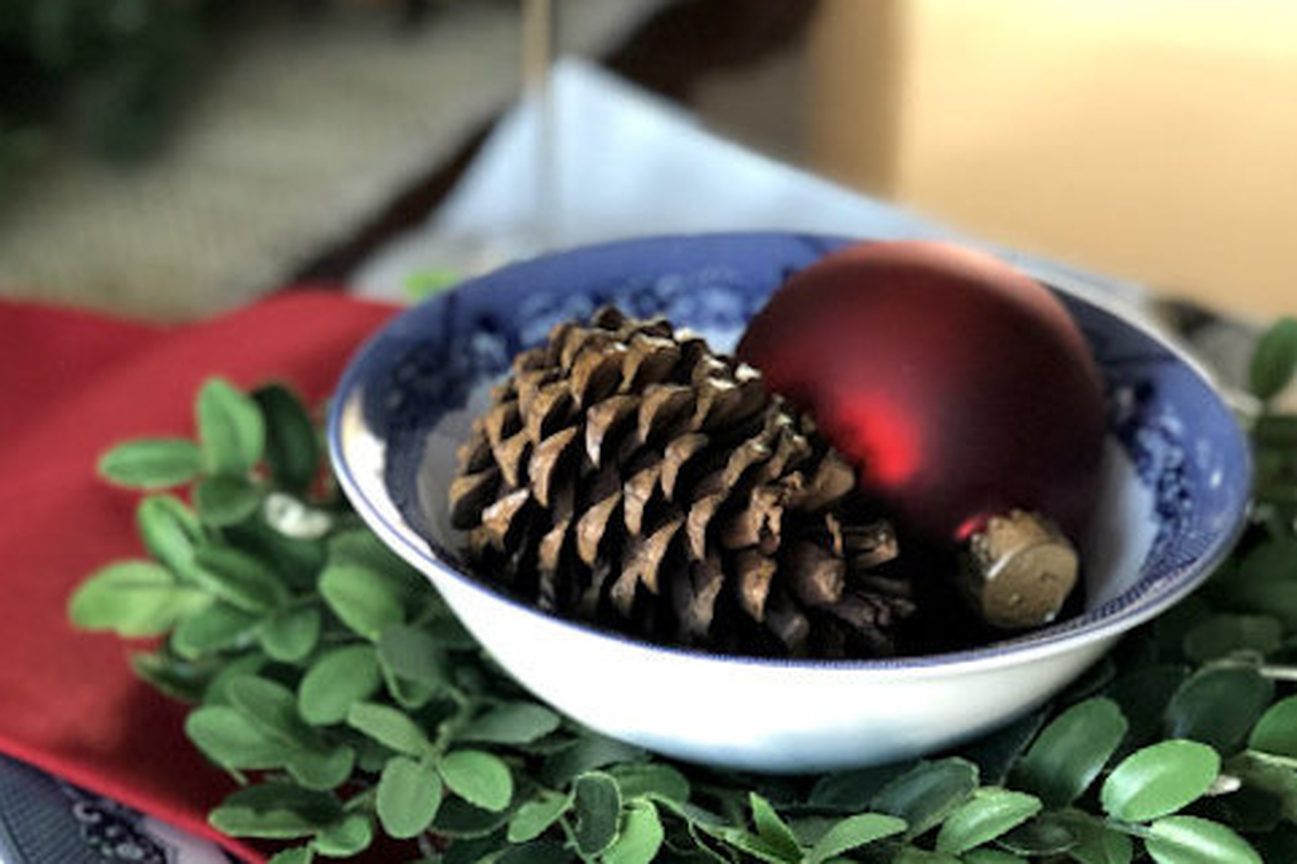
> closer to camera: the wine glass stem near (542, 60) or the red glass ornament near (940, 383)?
Closer: the red glass ornament
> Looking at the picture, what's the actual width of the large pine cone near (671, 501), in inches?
Approximately 1.9 in.
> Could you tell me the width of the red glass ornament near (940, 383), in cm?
My estimate is 6.5 cm.
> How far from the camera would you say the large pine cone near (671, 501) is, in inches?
The large pine cone near (671, 501) sits about 24.3 in away.
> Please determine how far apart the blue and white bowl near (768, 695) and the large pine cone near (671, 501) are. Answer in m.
Roughly 0.037 m.
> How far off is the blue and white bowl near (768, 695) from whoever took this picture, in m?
The depth is 0.605 m.
